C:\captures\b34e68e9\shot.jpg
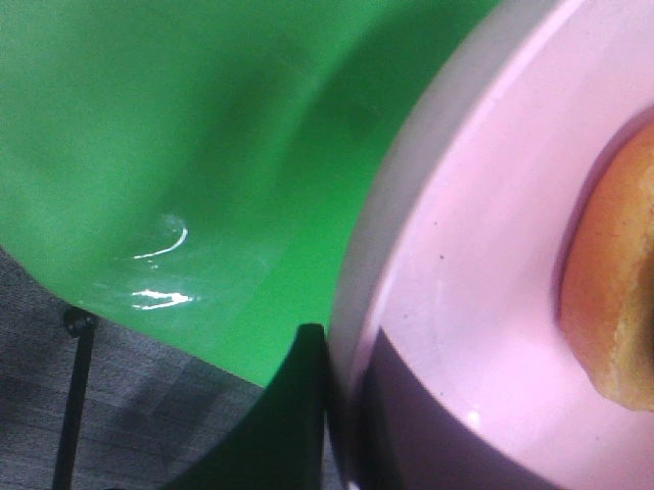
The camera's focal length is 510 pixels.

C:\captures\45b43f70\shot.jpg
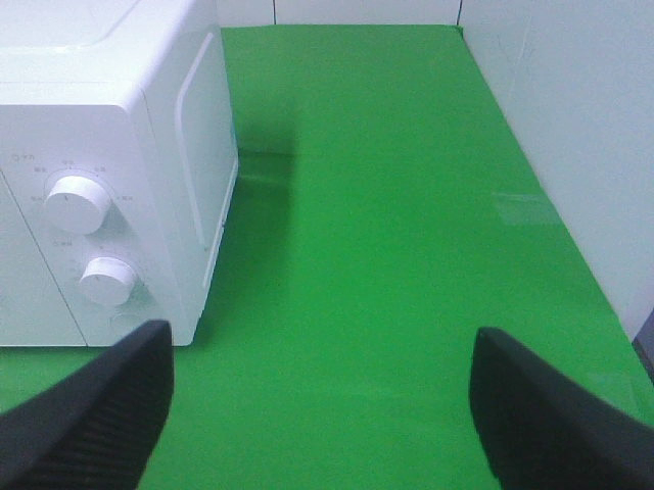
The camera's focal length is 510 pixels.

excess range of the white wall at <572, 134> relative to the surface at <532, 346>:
11 cm
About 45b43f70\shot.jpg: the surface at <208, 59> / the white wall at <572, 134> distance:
40 cm
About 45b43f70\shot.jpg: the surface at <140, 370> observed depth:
10 cm
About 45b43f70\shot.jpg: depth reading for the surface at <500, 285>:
53 cm
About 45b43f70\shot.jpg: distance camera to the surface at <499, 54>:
78 cm
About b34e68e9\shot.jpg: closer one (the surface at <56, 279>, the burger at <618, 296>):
the burger at <618, 296>
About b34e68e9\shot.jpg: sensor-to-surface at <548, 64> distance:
12 cm
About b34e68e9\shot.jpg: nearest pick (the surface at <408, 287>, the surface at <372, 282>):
the surface at <372, 282>
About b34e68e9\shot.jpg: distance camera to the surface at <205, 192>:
19 cm
